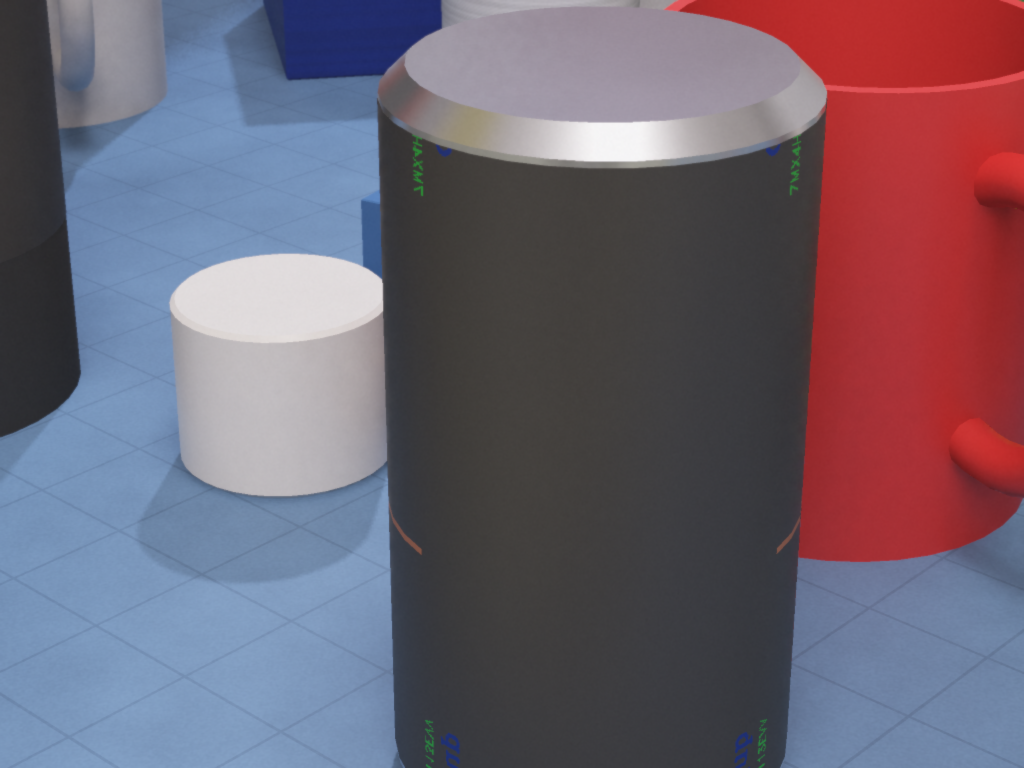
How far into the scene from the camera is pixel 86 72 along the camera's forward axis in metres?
0.64

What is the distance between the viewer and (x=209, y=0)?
2.637ft

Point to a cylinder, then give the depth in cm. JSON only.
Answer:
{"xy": [280, 375], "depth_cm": 44.3}

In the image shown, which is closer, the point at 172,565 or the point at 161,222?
the point at 172,565

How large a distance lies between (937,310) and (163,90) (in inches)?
13.91

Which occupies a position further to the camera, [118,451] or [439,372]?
[118,451]

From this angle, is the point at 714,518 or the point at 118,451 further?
the point at 118,451

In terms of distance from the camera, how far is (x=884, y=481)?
425 millimetres

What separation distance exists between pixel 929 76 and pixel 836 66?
2.0cm

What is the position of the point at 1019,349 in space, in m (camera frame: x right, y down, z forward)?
(0.099, -0.007, 0.428)

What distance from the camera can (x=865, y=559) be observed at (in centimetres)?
43.2

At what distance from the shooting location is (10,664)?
0.40 m

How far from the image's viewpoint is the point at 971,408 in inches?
16.70

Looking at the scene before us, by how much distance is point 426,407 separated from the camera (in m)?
0.32

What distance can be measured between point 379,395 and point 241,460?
0.105 feet

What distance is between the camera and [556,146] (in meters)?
0.29

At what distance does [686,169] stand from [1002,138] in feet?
0.41

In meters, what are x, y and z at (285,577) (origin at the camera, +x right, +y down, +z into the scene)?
(-0.044, 0.038, 0.427)
